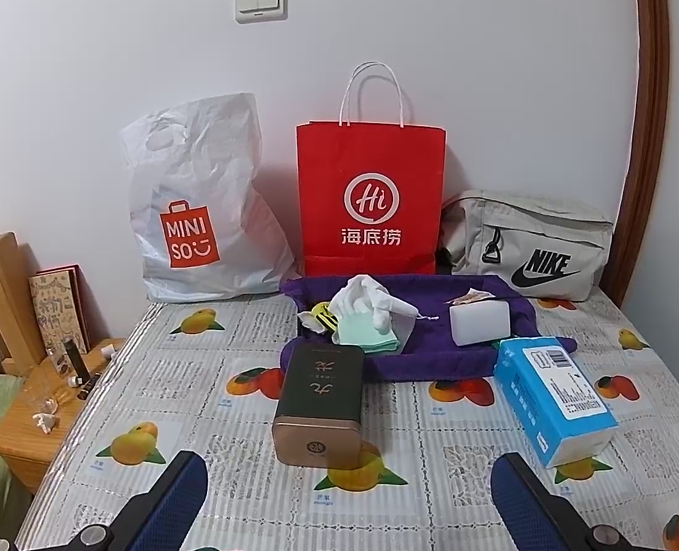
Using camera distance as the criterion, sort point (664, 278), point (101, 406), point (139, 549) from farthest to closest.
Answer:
1. point (664, 278)
2. point (101, 406)
3. point (139, 549)

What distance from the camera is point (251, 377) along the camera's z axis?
1.455 ft

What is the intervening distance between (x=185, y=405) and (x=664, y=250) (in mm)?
934

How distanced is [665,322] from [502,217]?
0.457m

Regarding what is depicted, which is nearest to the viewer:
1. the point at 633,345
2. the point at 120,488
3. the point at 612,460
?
the point at 120,488

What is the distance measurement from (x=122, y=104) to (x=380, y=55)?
0.488 m

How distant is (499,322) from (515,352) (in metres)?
0.082

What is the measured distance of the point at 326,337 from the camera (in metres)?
0.488

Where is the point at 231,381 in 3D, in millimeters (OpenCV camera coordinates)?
(-133, 126, 437)

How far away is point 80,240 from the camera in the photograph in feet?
2.356

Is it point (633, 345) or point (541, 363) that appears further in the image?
point (633, 345)

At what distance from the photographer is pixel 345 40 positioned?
0.585 metres

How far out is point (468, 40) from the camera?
1.896ft

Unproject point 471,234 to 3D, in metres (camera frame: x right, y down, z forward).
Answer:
(0.227, -0.078, 0.631)

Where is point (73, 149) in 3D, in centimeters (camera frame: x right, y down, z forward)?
(-55.9, -30.1, 63.3)

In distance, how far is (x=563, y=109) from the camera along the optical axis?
2.052ft

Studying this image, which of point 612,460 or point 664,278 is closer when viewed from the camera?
point 612,460

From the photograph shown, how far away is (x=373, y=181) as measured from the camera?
1.893 ft

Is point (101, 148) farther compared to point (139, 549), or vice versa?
point (101, 148)

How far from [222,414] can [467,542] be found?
0.290 metres

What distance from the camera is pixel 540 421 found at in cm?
32.9

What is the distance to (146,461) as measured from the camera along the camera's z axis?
32.3 cm

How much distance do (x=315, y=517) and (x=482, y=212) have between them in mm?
534
